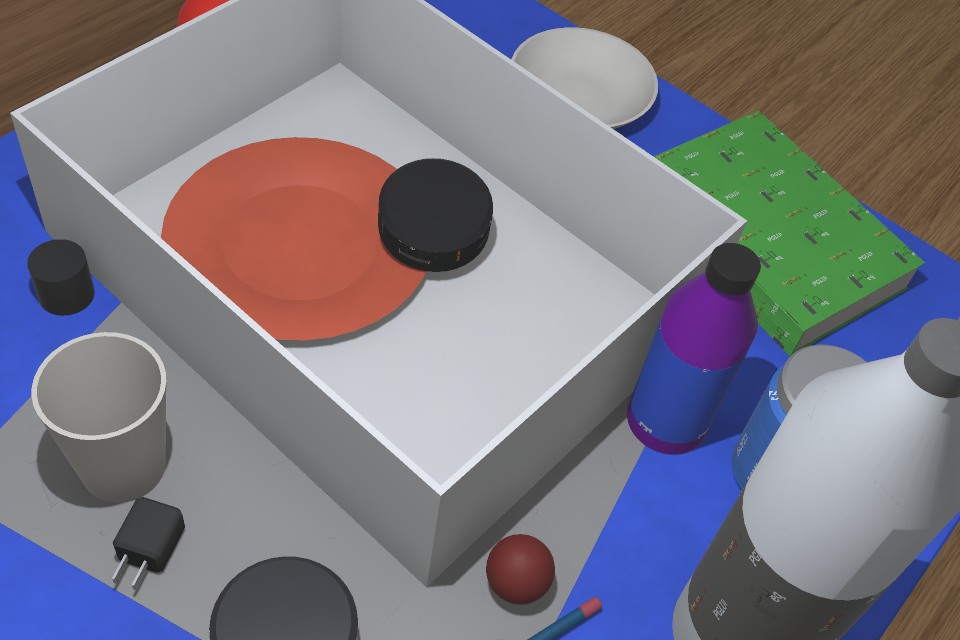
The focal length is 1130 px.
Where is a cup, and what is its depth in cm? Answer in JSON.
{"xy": [106, 402], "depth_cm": 72.8}
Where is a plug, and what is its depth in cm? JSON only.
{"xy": [147, 537], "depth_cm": 68.6}
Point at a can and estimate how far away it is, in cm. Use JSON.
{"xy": [434, 214], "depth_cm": 83.0}
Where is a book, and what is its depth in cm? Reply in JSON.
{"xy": [796, 231], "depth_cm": 88.8}
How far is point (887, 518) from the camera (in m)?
0.503
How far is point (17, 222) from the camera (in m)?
0.856
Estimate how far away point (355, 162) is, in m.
0.909
